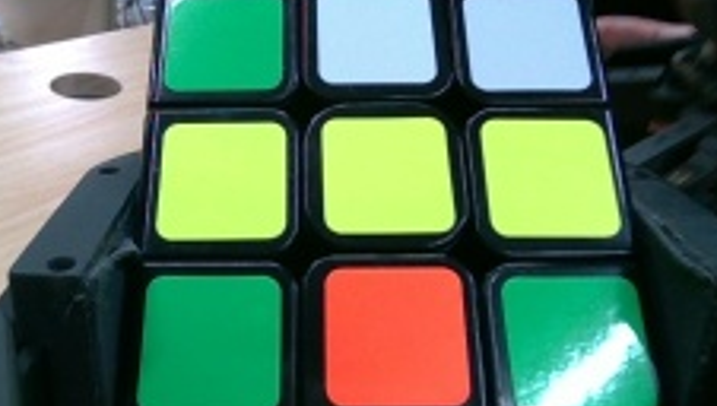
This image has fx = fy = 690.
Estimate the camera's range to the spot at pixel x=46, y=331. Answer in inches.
2.8 inches.
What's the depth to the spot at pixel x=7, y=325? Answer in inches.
2.8 inches.
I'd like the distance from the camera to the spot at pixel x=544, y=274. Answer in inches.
3.4 inches.
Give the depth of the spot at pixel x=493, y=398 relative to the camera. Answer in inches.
3.1 inches.
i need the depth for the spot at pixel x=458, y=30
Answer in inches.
3.8 inches.
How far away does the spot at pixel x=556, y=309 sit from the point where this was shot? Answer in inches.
3.3 inches.
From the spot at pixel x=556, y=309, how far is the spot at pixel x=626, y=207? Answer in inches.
0.6 inches.
